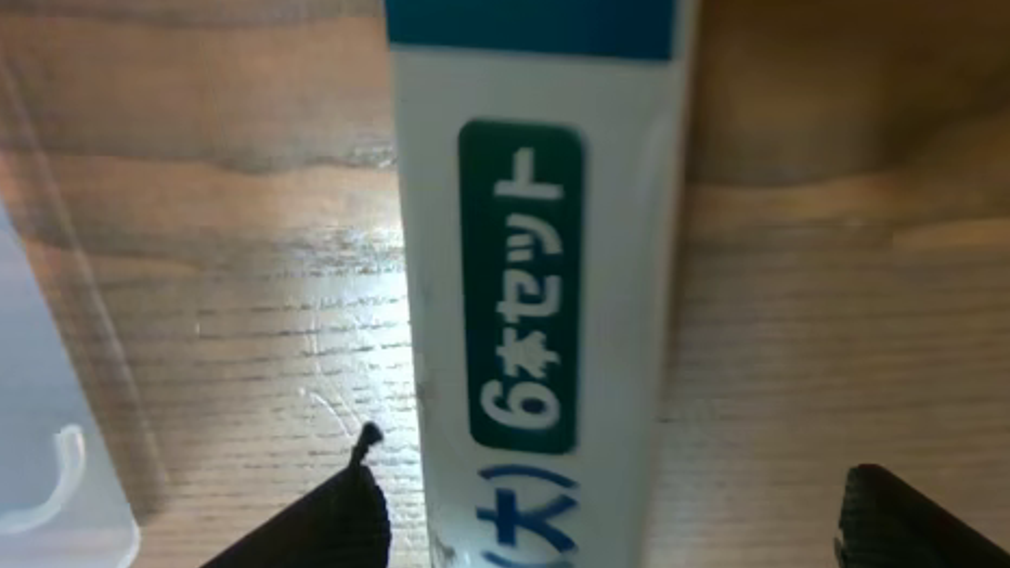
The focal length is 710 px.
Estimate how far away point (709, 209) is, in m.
0.13
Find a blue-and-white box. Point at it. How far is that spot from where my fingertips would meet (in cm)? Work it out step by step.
Where the fingertips would meet: at (607, 524), depth ~ 9.5 cm
Blue-and-white box: at (540, 11), depth ~ 4.5 cm
Ahead = object depth - fingertip depth = 4.5 - 9.5 = -5.0 cm
Right of the fingertips ~ -0.4 cm
Down from the fingertips ~ -5.1 cm
Distance = sqrt(ahead**2 + right**2 + down**2) = sqrt((-5.0)**2 + (-0.4)**2 + (-5.1)**2) = 7.2 cm
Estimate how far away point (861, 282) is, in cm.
13.8
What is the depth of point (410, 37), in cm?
4.6
